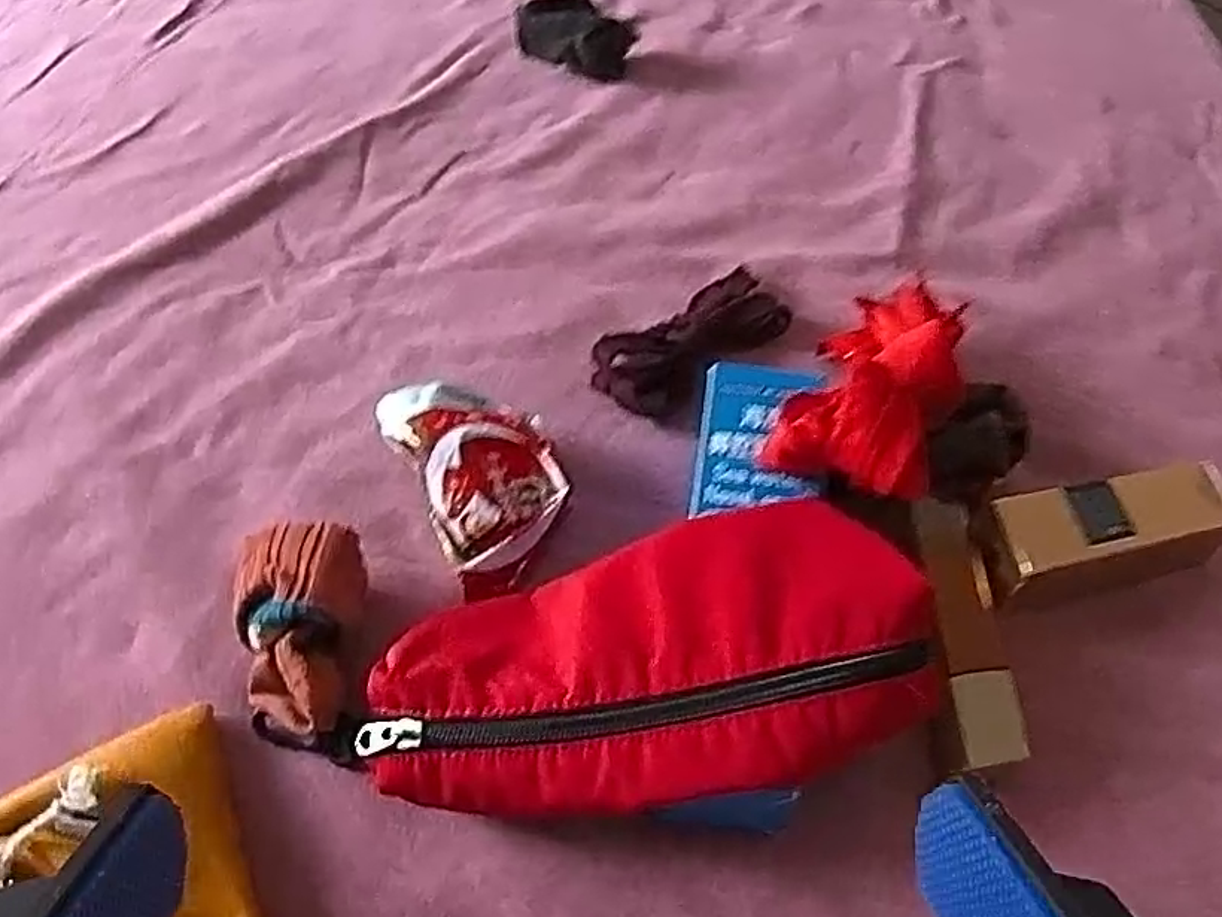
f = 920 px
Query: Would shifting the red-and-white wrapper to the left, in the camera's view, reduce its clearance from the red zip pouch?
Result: no
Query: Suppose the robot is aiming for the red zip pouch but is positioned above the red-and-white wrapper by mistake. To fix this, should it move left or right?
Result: right
